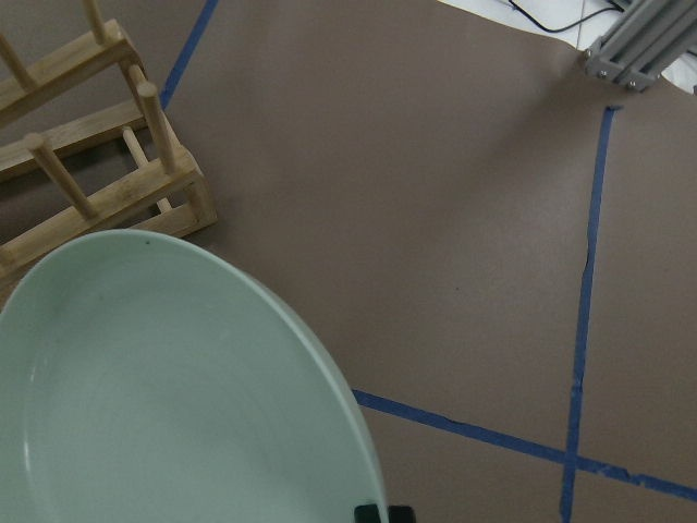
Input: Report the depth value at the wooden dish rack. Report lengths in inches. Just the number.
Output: 12.0
